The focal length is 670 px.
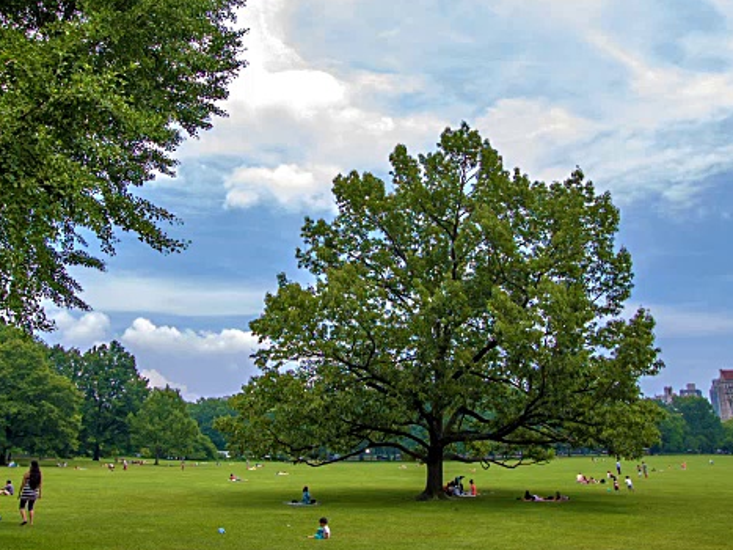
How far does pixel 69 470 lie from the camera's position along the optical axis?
6524cm

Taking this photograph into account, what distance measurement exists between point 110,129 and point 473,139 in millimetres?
25957

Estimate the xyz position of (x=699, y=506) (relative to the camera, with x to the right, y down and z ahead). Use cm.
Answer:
(1461, 1017, 2979)

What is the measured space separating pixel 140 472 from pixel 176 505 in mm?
39336

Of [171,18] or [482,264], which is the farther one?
[482,264]

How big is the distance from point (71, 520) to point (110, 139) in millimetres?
15170

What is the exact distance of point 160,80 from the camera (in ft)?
45.6

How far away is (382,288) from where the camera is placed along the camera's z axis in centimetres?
3201

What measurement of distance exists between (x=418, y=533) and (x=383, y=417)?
36.7 feet

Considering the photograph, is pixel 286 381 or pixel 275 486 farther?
pixel 275 486

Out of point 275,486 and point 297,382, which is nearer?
point 297,382

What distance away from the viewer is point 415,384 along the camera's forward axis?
2973cm

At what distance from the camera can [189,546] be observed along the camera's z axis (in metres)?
16.6

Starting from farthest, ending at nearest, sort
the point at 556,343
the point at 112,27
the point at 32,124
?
the point at 556,343 > the point at 112,27 > the point at 32,124

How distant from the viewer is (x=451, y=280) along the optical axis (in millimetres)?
30055

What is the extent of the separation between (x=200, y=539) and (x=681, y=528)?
1523 centimetres

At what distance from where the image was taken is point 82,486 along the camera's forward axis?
40.9 meters

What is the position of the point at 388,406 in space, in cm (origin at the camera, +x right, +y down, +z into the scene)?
(103, 612, 3130)

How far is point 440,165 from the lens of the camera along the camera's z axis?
35.5m

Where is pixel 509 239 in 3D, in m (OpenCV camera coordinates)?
(6.37, -1.57, 30.01)

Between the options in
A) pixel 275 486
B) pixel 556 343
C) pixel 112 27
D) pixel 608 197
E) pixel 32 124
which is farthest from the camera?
pixel 275 486

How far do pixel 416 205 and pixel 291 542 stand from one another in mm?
20020

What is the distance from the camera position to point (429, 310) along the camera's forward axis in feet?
96.6
